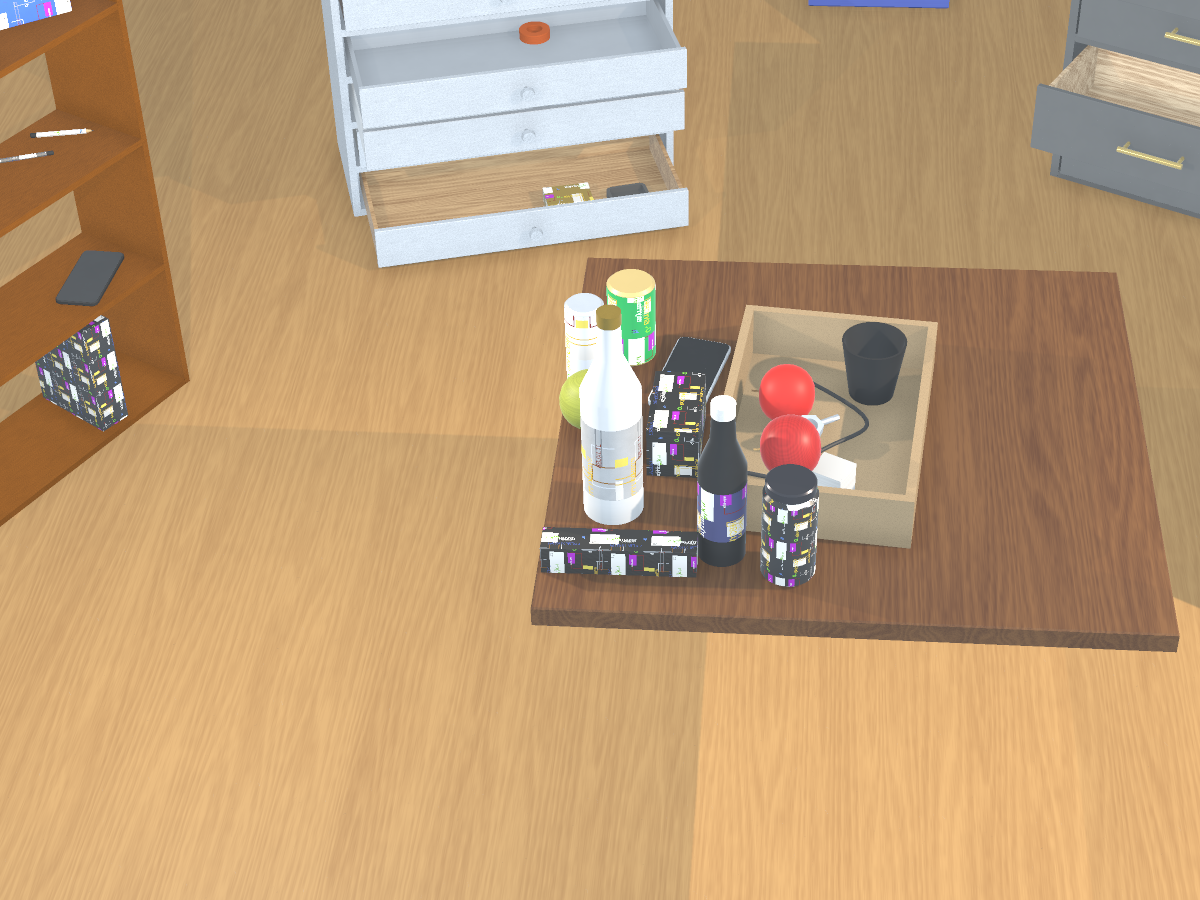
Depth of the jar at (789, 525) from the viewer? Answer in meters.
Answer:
2.57
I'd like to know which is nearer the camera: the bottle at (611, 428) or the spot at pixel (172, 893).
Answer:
bottle at (611, 428)
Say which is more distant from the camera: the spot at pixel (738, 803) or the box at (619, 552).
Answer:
spot at pixel (738, 803)
